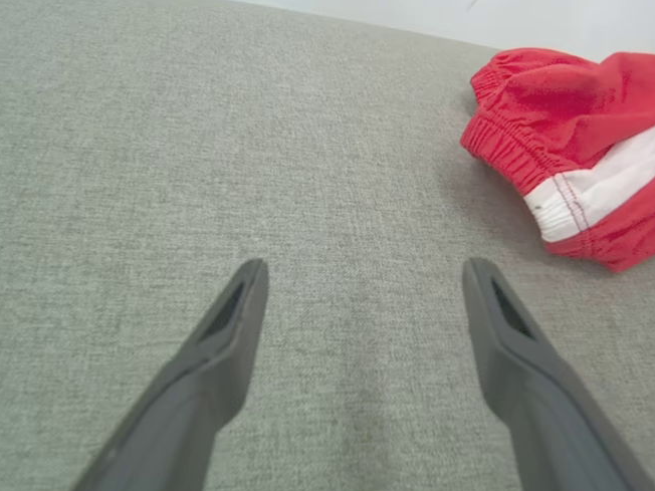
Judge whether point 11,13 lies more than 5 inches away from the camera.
Yep.
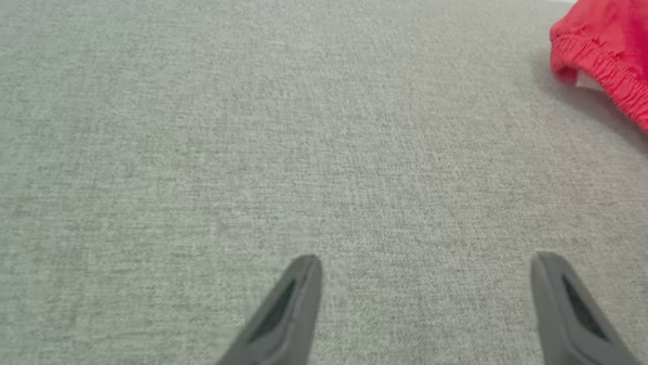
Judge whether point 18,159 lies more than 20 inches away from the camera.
Nope.
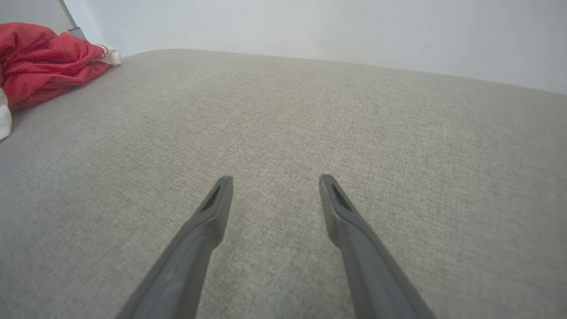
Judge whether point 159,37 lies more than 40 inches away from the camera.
Nope.
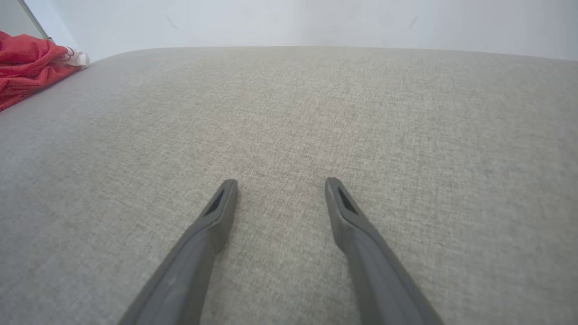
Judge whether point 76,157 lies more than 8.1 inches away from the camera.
Nope.
